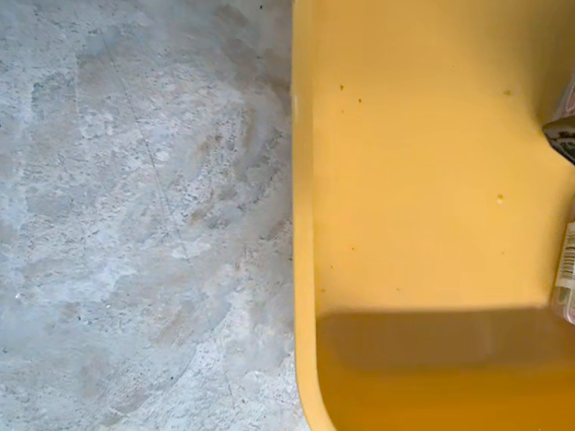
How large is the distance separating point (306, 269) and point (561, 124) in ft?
0.526

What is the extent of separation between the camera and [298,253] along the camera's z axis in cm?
19.2

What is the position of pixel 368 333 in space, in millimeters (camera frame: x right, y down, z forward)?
(43, 56, 265)

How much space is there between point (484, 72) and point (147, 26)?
179 millimetres

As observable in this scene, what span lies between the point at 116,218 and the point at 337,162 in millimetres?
107

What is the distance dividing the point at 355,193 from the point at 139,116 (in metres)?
0.110

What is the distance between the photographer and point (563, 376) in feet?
0.878

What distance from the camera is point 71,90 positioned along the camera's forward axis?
0.252 m

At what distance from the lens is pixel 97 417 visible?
25.4 cm

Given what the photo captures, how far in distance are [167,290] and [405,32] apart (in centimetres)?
17.4

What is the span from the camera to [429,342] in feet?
0.881

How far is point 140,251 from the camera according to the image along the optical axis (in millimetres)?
256

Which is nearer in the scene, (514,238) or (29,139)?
(29,139)

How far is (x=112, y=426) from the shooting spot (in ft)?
0.836

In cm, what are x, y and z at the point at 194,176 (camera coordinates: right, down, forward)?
(-4.2, -1.9, 25.8)

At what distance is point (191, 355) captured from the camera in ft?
0.846

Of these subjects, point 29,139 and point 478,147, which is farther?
point 478,147

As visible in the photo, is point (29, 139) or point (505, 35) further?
point (505, 35)

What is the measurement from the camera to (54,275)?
25.2 cm

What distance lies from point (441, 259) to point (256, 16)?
155mm

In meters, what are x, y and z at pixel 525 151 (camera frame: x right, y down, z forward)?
(0.138, -0.035, 0.274)
